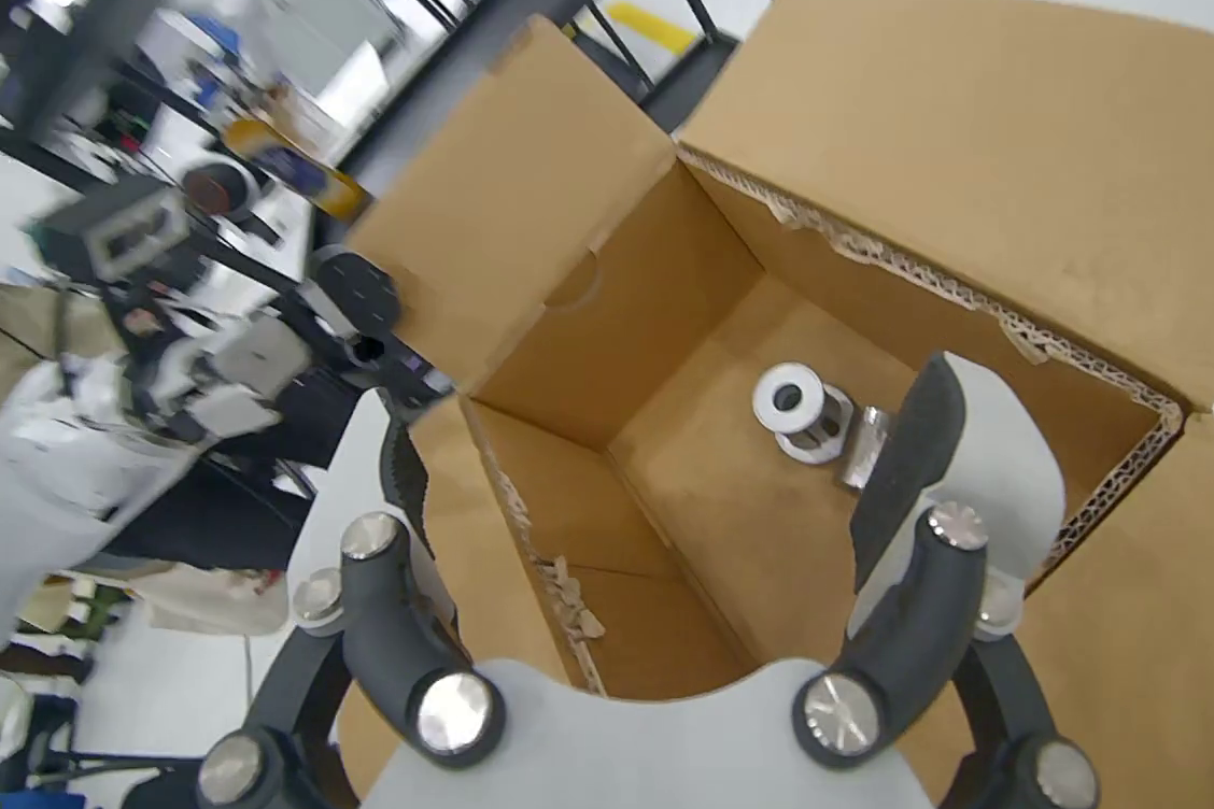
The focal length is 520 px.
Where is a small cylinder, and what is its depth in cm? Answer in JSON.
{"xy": [859, 446], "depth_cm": 33.1}
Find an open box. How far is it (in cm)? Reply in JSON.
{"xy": [1024, 176], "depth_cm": 19.7}
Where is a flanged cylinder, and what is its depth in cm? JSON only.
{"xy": [799, 411], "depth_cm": 31.5}
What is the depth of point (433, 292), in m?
0.350
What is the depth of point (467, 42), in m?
0.794
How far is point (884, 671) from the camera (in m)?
0.062
